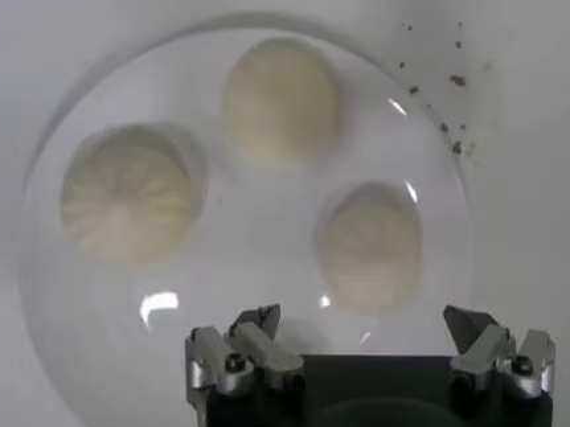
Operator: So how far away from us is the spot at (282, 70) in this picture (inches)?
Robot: 12.0in or so.
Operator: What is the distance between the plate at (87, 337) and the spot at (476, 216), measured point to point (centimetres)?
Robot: That's roughly 30.5cm.
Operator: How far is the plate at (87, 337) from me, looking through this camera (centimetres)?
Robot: 31.5cm, roughly.
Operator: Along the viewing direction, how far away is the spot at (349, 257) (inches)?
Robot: 13.0in from the camera.
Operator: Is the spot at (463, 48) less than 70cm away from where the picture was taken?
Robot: yes
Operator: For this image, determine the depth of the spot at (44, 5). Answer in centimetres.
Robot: Close to 31.1cm.
